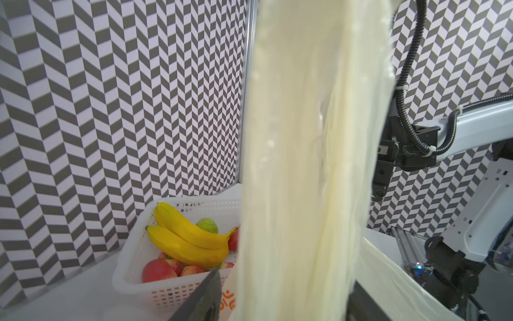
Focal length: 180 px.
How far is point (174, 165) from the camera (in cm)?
55.9
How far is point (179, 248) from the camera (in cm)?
37.6
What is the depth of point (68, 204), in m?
0.357
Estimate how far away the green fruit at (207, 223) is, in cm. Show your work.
True size ≈ 5.1 cm
Endpoints: (198, 221), (217, 227)
Apparent size = √((217 - 198)² + (227 - 221)²) = 20 px
Distance from the camera = focal length · true size / apparent size = 180 · 5.1 / 20 = 45.9 cm
